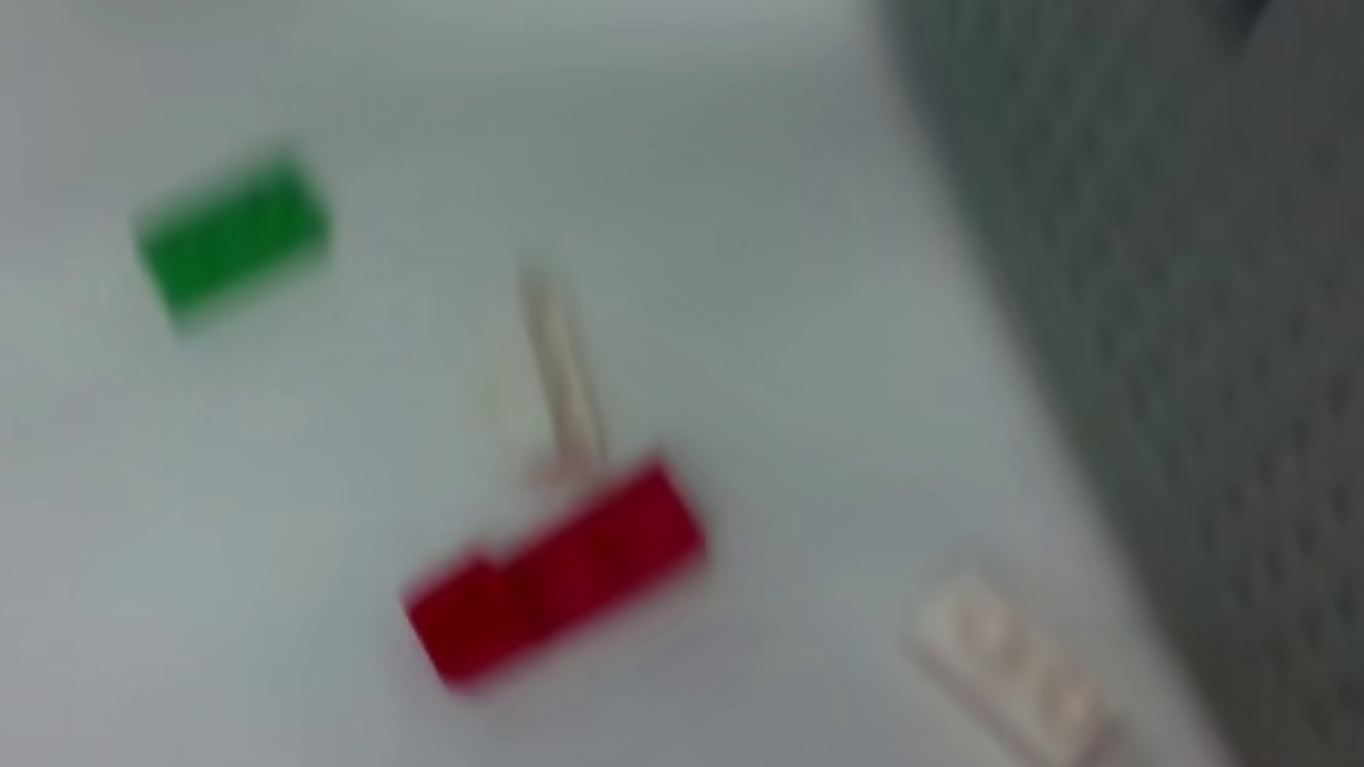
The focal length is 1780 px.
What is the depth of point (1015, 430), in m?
0.303
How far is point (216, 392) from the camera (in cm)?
30.6
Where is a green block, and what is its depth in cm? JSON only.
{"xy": [251, 227], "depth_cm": 31.7}
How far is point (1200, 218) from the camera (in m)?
0.234
